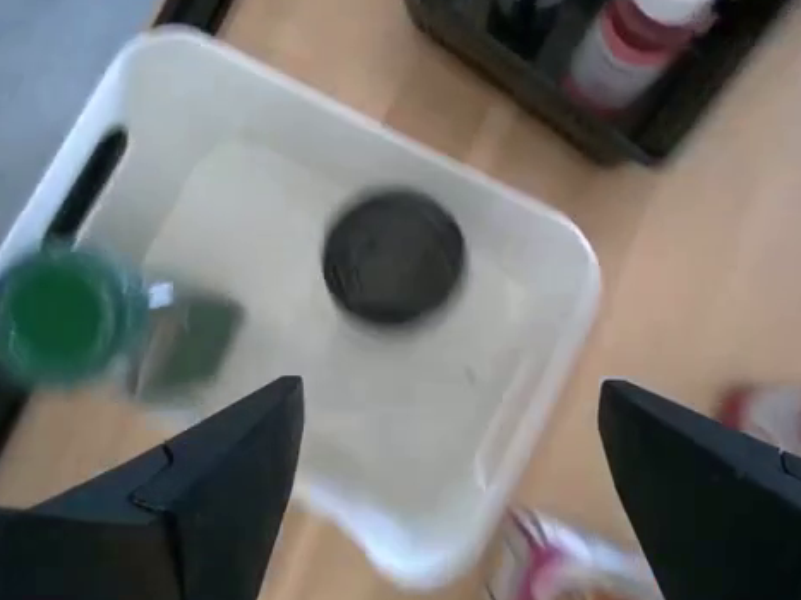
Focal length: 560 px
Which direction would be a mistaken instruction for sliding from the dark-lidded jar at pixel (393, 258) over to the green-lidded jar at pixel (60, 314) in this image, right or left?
right
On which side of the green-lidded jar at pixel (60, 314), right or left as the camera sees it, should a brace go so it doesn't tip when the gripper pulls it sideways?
right
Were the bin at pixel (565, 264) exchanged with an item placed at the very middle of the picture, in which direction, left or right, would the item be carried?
right
